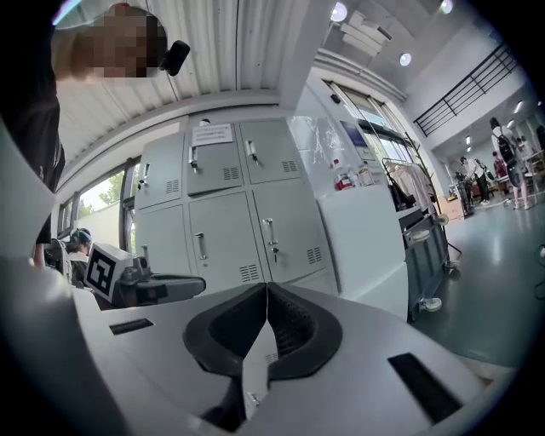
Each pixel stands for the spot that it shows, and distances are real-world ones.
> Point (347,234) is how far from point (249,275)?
47.3 cm
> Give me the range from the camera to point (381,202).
59.8 cm
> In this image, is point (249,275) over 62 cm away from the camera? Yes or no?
No
